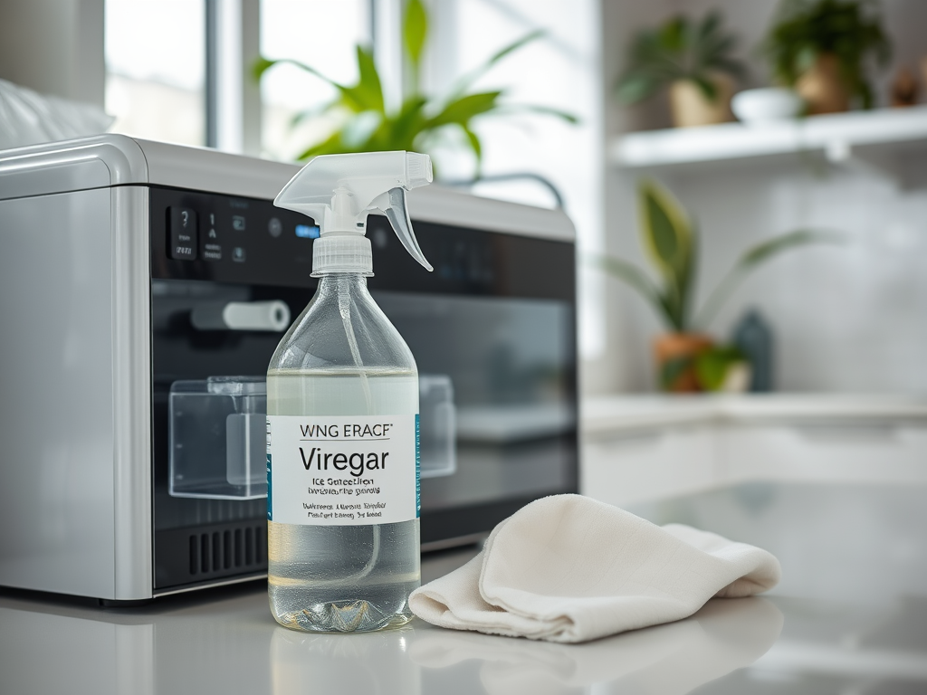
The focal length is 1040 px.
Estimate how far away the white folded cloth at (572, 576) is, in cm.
55.0
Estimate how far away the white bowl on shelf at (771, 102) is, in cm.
269.3
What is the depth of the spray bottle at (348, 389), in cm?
51.5
